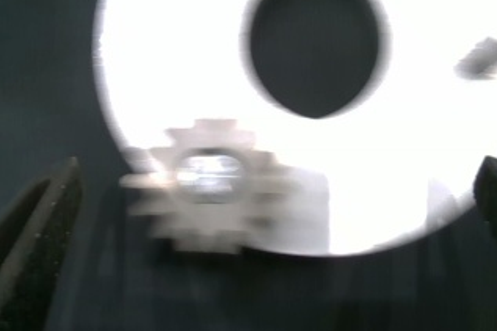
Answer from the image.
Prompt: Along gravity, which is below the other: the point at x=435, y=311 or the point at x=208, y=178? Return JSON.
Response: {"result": "point at x=435, y=311"}

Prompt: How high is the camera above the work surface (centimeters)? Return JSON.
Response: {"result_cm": 16.6}

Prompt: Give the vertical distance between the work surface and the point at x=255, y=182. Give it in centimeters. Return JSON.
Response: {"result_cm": 3.2}

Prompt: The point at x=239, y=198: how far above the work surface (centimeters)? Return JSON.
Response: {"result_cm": 3.2}

